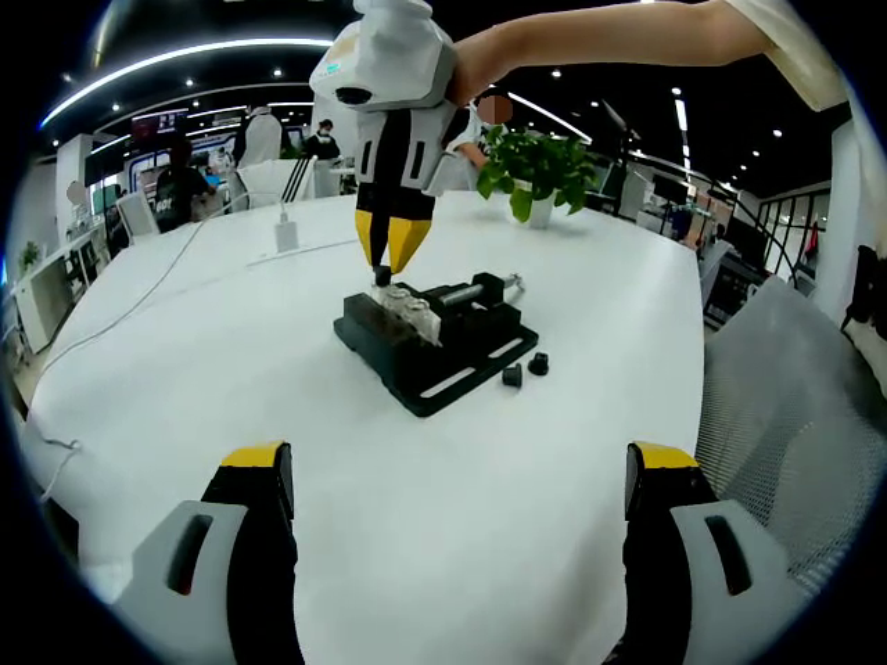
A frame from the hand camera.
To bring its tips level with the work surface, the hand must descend forty-four millimetres.
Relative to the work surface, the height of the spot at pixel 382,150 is one hundred fifty-nine millimetres.
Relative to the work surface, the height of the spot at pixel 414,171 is one hundred forty-four millimetres.
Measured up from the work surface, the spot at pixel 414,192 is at one hundred thirty millimetres.
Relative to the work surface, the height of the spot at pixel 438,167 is one hundred forty-eight millimetres.
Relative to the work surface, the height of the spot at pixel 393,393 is zero millimetres.
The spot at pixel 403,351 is thirty-seven millimetres above the work surface.
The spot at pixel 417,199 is one hundred twenty-five millimetres above the work surface.
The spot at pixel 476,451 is zero millimetres above the work surface.
